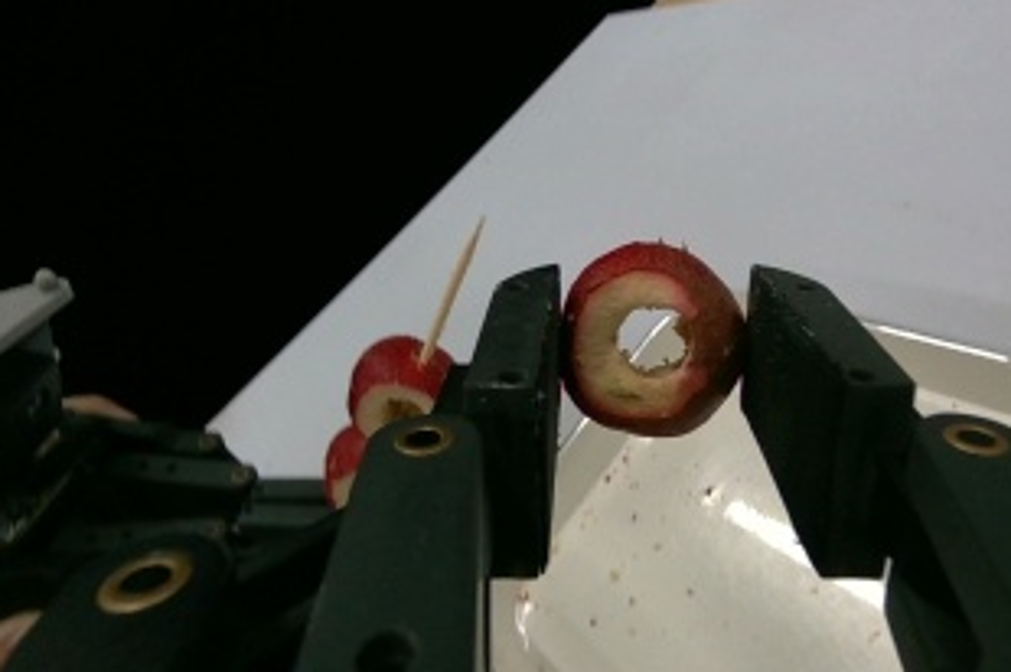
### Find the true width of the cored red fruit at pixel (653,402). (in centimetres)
It's about 2.3 centimetres across.

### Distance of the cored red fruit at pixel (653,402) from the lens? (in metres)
The camera is 0.086 metres from the cored red fruit at pixel (653,402).

